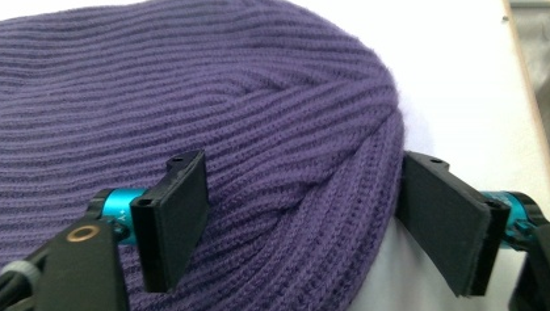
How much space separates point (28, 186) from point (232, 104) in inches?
3.65

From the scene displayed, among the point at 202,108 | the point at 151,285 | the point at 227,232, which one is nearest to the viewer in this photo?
the point at 151,285

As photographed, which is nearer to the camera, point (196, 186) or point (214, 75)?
point (196, 186)

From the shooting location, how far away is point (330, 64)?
110 millimetres

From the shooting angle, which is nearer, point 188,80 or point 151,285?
point 151,285

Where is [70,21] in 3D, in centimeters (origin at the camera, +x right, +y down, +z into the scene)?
(-12.3, -8.1, 17.0)

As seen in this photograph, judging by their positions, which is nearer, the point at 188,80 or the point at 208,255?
the point at 208,255

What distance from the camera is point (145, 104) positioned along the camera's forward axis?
0.416 ft

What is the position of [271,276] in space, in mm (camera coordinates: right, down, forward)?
(-1, 40, 94)

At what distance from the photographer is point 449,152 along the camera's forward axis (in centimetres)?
11.4

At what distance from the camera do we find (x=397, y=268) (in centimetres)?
10.2

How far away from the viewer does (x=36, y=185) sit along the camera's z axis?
0.388 ft

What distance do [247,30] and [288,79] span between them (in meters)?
0.04

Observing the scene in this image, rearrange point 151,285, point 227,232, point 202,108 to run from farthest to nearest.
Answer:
point 202,108 > point 227,232 > point 151,285

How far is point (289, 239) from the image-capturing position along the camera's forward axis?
98 mm

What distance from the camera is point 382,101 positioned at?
0.10 meters

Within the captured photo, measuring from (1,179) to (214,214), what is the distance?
103 millimetres

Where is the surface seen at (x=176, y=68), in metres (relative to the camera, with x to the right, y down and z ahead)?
(-0.048, -0.042, 0.138)

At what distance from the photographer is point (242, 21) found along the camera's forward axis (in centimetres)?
14.0

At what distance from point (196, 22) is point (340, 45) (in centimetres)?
7.8

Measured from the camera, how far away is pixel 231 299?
0.09 m

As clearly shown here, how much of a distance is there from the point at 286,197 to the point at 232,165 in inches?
0.88

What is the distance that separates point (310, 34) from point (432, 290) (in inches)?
4.41
